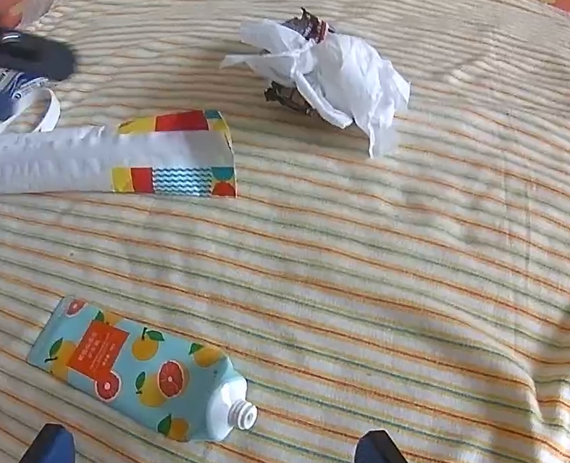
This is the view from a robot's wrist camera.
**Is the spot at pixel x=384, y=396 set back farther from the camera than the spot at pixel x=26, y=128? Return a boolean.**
false

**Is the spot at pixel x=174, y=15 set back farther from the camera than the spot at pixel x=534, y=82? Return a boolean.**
true

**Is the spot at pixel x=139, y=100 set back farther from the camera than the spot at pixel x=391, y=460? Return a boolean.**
true

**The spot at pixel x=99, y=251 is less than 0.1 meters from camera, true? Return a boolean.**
false

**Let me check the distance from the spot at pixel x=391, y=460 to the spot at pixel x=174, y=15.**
approximately 0.34 meters

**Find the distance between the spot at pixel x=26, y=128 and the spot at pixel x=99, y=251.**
approximately 0.13 meters

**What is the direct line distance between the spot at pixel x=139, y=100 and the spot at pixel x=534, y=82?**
approximately 0.25 meters

